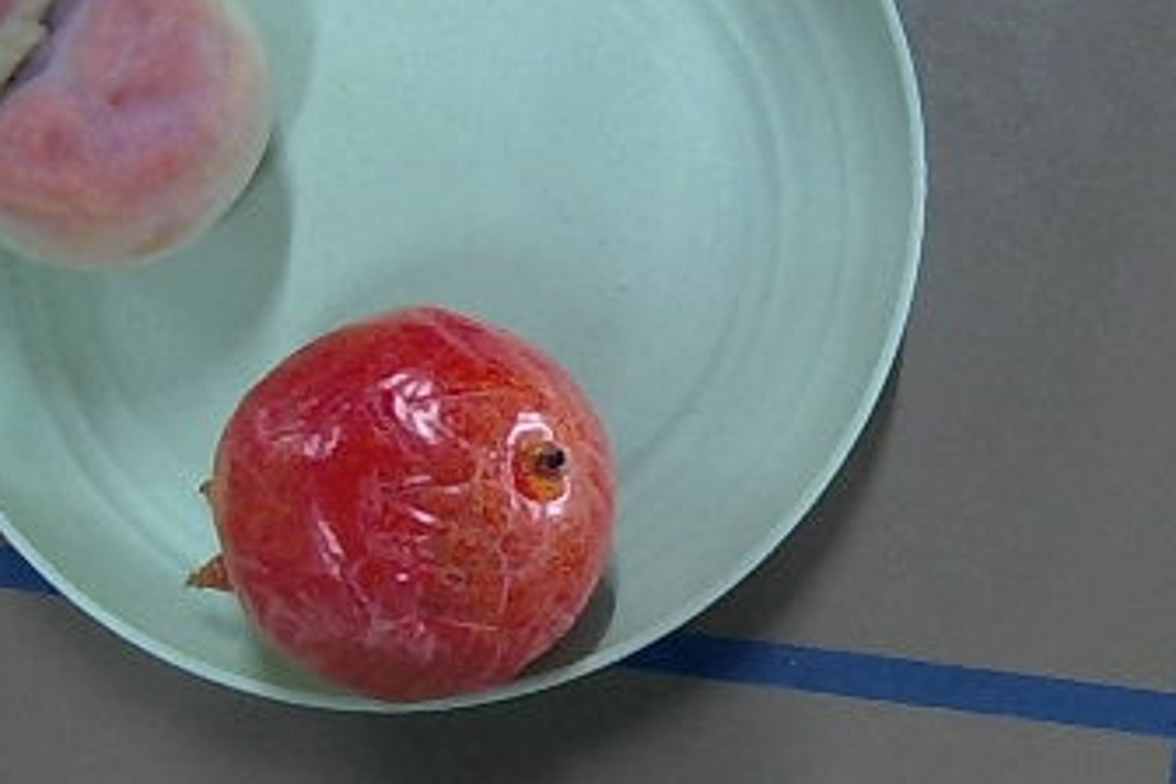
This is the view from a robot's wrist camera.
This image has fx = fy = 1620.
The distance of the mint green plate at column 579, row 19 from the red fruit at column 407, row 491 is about 14.2 cm.
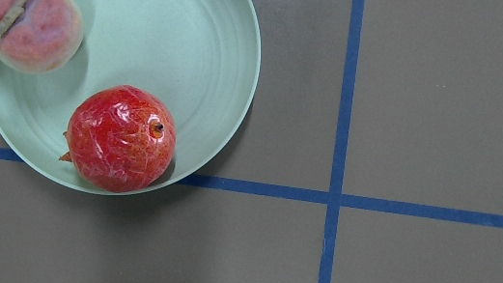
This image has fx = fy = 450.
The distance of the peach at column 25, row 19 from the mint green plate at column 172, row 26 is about 12.2 cm.
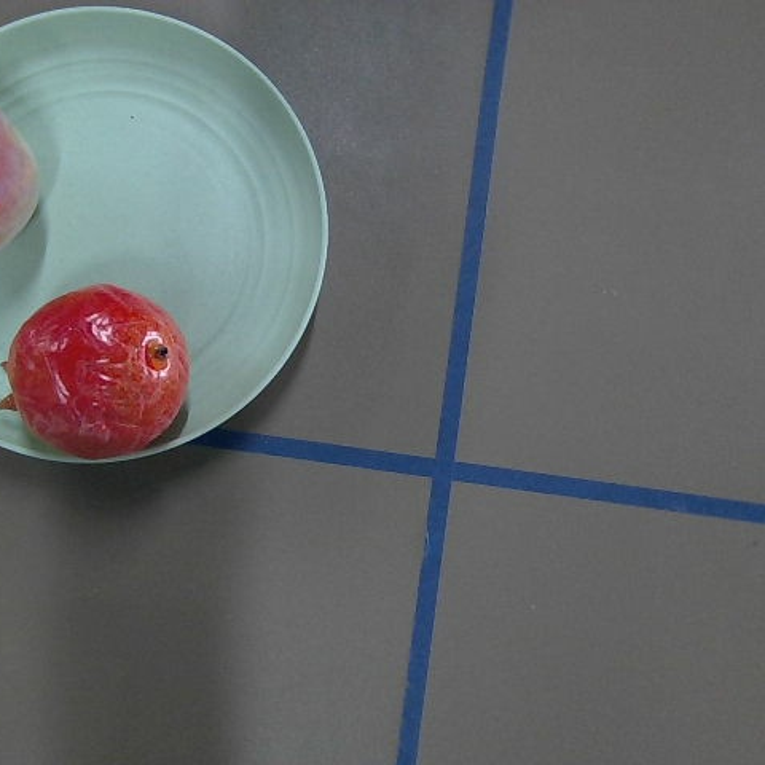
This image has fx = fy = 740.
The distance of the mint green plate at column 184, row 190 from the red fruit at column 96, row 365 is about 12.8 cm.
